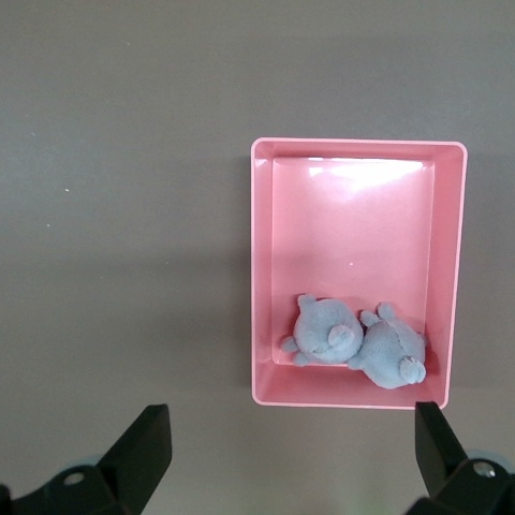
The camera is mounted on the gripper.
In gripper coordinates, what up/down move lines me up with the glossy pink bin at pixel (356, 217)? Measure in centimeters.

6.9 cm up

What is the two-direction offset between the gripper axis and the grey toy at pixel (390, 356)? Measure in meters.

0.103 m to the right, then 0.106 m down

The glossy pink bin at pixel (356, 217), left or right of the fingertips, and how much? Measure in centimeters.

6.5 cm to the right

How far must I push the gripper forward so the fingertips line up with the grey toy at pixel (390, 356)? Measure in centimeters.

35.3 cm

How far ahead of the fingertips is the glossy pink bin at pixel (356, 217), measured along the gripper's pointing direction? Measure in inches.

16.4 in

